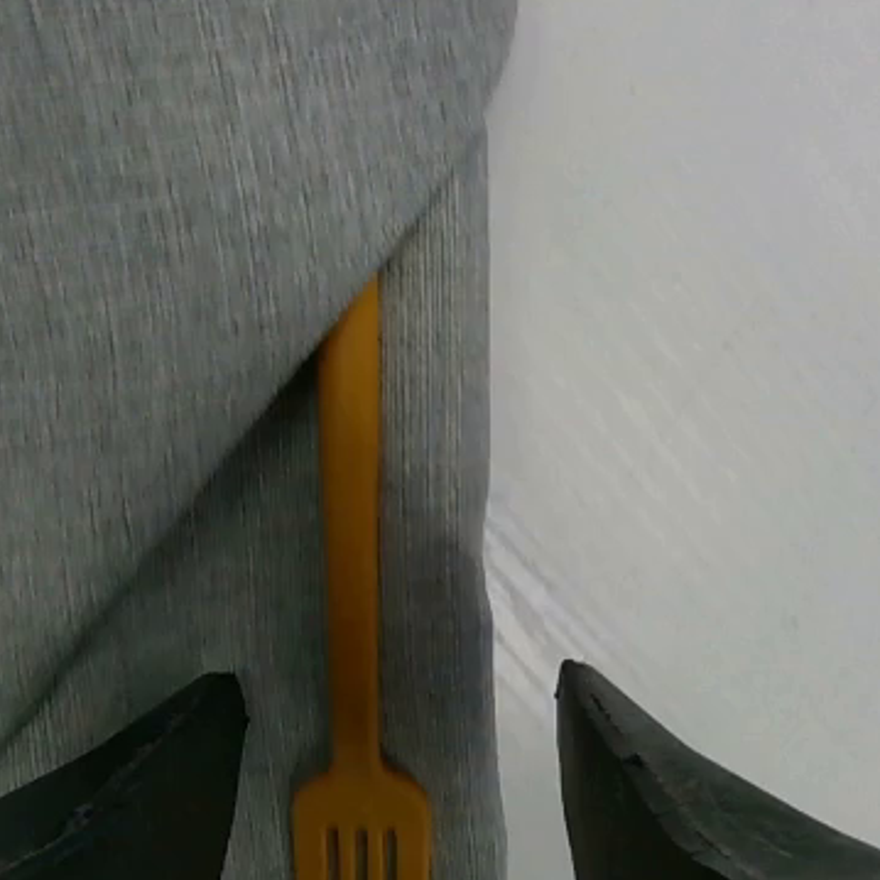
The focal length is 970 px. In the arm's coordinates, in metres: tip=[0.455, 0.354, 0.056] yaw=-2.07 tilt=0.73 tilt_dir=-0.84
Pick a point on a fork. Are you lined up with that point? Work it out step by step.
Fork: pixel (359, 802)
Spot straight below the gripper: (396, 688)
Gap right in the image ≈ -0.006 m
Gap up in the image ≈ -0.019 m
Image right, in the arm's axes = (cos(yaw), sin(yaw)) = (cos(-2.07), sin(-2.07)) = (-0.479, -0.878)
Image up, in the arm's axes = (-sin(yaw), cos(yaw)) = (0.878, -0.479)
Move = gap right × image right + gap up × image up = -0.006 × (-0.479, -0.878) + (-0.019) × (0.878, -0.479) = (-0.014, 0.014) m
Target = tip + move = (0.455, 0.354) + (-0.014, 0.014) = (0.441, 0.368) m
Distance to move = √((-0.014)² + 0.014²) = 0.01980 m
Lined up (within 0.02 m)? 0.01980 < 0.02, so yes
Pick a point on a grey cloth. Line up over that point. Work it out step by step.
Grey cloth: pixel (136, 177)
Spot straight below the gripper: (396, 688)
Gap right in the image ≈ -0.033 m
Gap up in the image ≈ 0.072 m
Image right, in the arm's axes = (cos(yaw), sin(yaw)) = (cos(-2.07), sin(-2.07)) = (-0.479, -0.878)
Image up, in the arm's axes = (-sin(yaw), cos(yaw)) = (0.878, -0.479)
Move = gap right × image right + gap up × image up = -0.033 × (-0.479, -0.878) + 0.072 × (0.878, -0.479) = (0.079, -0.006) m
Target = tip + move = (0.455, 0.354) + (0.079, -0.006) = (0.534, 0.348) m
Distance to move = √(0.079² + (-0.006)²) = 0.079 m
Lined up to begin with (within 0.02 m)? 0.079 ≥ 0.02, so no
